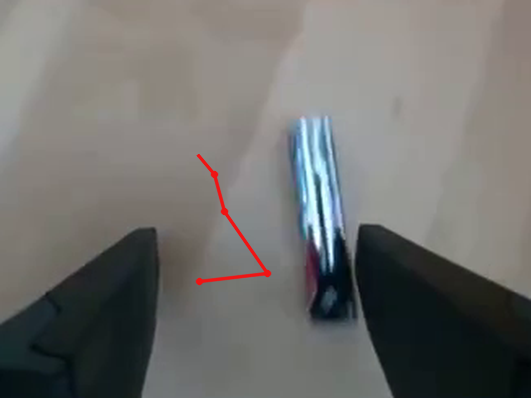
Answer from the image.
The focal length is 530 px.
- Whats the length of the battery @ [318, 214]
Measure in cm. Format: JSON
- {"answer_cm": 4.6}
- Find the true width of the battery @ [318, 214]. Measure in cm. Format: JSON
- {"answer_cm": 1.0}
